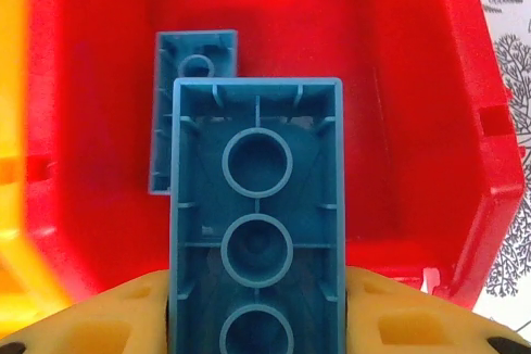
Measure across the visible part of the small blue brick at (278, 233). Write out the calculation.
Physical span ≈ 3.3 cm
Edges: (170, 235), (344, 232)
Apparent span = √((344 − 170)² + (235 − 232)²) = 174 px
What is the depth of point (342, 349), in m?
0.069
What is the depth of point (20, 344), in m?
0.062
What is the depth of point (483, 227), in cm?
10.6
